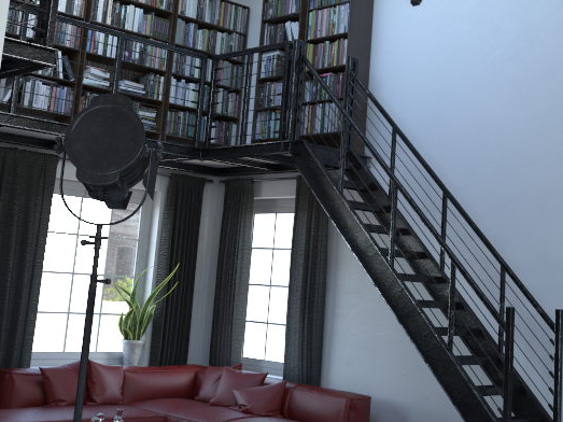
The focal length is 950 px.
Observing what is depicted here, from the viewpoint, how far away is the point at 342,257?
825cm

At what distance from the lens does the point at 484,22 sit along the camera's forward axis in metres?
7.34

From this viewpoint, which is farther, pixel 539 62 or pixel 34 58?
pixel 539 62

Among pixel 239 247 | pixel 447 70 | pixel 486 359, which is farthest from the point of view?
pixel 239 247

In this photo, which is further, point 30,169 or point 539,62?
point 30,169

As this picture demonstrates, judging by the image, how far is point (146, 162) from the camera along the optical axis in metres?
3.88

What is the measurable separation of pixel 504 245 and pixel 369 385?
1704 mm

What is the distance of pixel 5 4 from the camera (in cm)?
325

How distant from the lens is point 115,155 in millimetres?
3712

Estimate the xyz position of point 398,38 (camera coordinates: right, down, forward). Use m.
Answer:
(1.00, -1.47, 8.02)

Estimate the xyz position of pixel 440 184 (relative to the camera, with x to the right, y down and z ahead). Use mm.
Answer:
(1198, -194, 7140)

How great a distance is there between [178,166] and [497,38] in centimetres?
349

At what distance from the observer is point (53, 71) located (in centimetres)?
818

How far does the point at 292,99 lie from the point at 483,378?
257cm

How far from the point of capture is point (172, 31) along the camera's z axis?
9012mm

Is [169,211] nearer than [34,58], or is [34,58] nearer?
[34,58]

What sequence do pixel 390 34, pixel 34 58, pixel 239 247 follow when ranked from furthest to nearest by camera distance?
pixel 239 247 → pixel 390 34 → pixel 34 58

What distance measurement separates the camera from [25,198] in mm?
8213

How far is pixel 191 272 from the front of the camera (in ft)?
30.5

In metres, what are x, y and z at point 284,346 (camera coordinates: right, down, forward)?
(0.04, 1.16, 8.52)

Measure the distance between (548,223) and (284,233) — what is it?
9.79 ft

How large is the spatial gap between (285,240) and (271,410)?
5.72ft

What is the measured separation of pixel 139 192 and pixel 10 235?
1459 mm
